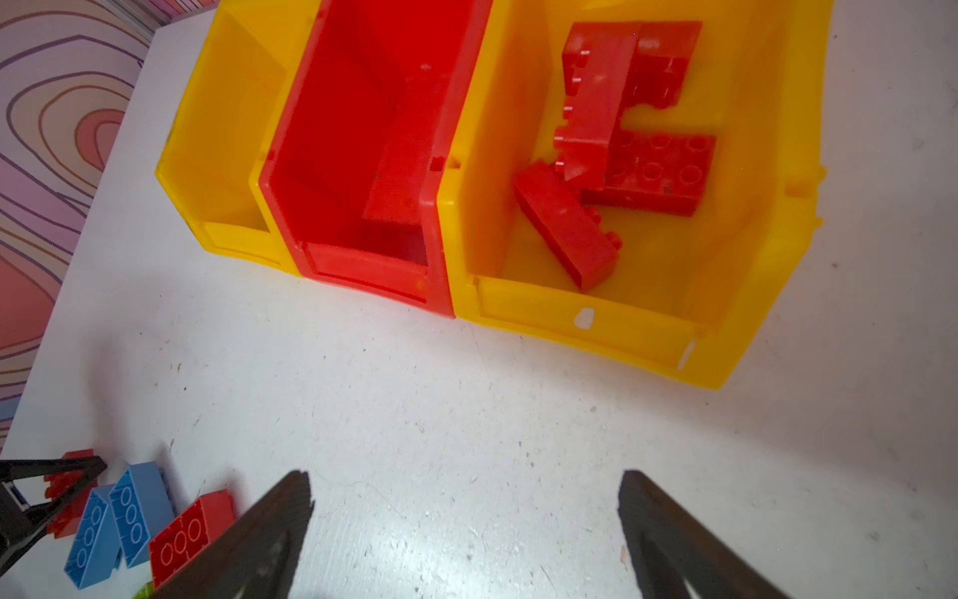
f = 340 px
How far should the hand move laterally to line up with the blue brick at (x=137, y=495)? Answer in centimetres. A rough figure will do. 25 cm left
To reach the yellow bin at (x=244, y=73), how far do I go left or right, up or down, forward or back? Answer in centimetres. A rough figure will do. 18 cm left, then 12 cm up, then 27 cm forward
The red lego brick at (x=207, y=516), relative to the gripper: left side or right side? left
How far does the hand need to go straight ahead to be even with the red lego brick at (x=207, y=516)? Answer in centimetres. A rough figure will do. 9 cm
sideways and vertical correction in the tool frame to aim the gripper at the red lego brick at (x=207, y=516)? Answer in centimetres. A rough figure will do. 18 cm left, then 15 cm down
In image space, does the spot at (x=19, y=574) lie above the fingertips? no
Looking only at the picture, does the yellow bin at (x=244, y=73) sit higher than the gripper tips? yes
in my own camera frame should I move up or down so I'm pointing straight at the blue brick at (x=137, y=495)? down
